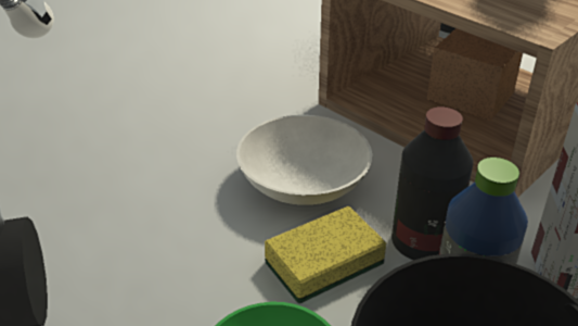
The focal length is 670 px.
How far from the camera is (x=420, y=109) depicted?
79.2 cm

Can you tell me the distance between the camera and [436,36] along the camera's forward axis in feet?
3.100

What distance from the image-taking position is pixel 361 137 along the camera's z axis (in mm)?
698

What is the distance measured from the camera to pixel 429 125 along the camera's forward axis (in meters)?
0.543

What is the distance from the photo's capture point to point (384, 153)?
2.433 ft

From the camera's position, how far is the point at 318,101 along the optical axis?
82.3 cm

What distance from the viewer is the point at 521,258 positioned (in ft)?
2.000

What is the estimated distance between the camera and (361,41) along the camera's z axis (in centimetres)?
81.3

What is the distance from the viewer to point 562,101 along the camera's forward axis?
653 mm
